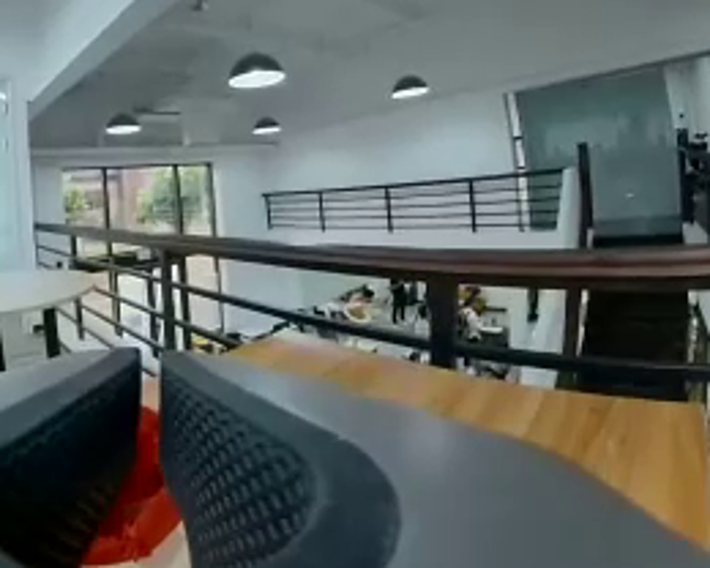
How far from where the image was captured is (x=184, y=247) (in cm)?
169.5

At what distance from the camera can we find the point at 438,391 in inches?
37.27

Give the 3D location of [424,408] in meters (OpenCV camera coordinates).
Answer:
(0.140, 0.239, 0.888)

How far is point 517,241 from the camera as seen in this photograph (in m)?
7.02

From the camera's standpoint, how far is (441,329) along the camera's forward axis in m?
1.15

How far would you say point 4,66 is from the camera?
2255 millimetres

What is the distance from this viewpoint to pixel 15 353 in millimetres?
2640

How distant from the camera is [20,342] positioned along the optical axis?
2.78 meters

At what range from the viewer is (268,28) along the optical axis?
5106mm

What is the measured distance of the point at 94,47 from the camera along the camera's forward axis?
6.038 ft
